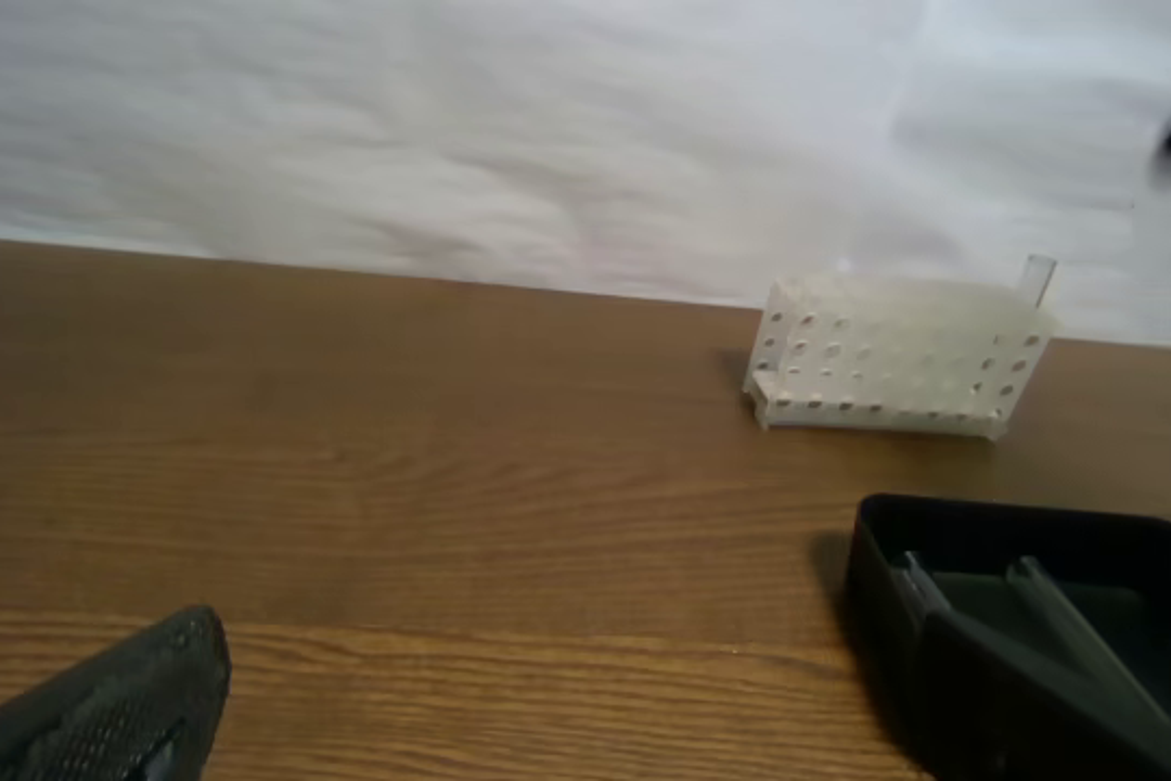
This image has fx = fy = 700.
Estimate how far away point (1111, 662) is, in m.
0.324
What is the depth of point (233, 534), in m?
0.336
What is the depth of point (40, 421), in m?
0.392
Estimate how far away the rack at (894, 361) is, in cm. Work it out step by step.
Real span: about 18.8 cm
Opposite edges: (753, 348), (1044, 348)
Span in the image = 1044 - 753 = 291 px
Distance = focal length * real span / span in the image = 700 * 18.8 / 291 = 45.2 cm
